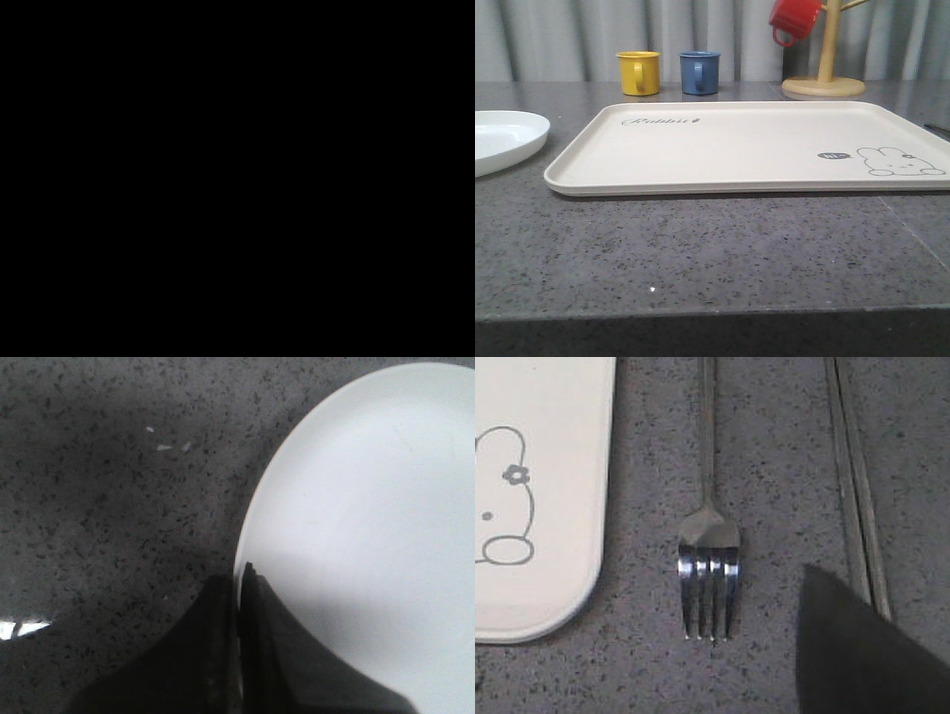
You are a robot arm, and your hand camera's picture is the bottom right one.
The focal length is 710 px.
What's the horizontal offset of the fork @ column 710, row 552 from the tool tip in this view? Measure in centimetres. right by 3.0 centimeters
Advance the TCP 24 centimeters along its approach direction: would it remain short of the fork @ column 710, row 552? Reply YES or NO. NO
